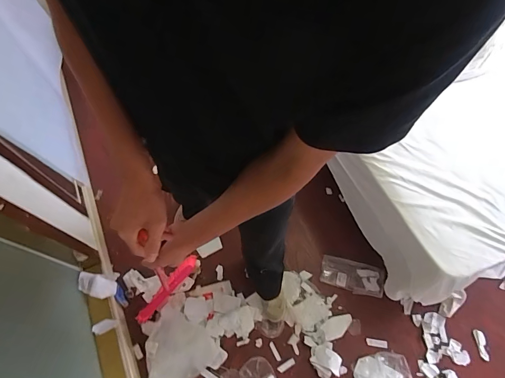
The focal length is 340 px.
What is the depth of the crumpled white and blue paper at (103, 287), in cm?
137.6
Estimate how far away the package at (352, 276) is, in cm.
151.0
